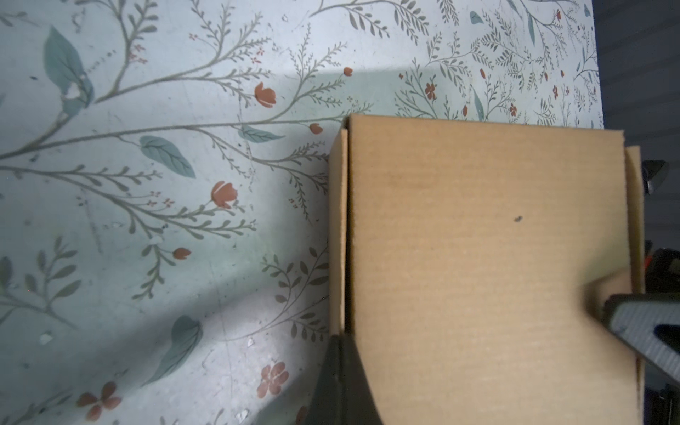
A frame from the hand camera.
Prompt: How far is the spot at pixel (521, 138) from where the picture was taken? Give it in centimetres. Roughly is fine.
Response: Approximately 11 cm.

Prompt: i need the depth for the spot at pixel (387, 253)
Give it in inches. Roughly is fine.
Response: It's roughly 4 in from the lens.

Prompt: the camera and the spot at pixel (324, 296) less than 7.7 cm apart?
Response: No.

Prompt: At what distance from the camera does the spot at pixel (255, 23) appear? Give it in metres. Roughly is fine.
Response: Estimated at 0.12 m.

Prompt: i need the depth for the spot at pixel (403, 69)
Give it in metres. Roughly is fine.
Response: 0.18 m.

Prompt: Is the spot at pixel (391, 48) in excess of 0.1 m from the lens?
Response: Yes.

